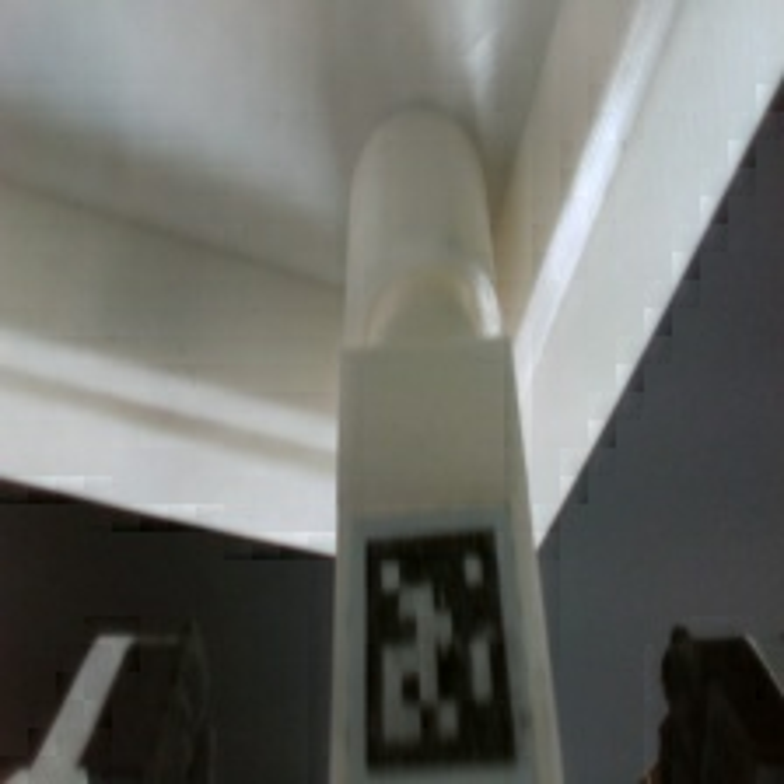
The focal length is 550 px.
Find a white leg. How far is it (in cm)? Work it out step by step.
Position in the image: (428, 386)
Edge pixels: (341, 448), (523, 448)
Size in pixels = 523 − 341 = 182 px
Real size ≈ 3.1 cm
Depth = focal length × real size / size in pixels = 550 × 3.1 / 182 = 9.4 cm
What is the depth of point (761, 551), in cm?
20.4
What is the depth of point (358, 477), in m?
0.091
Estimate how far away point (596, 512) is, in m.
0.192
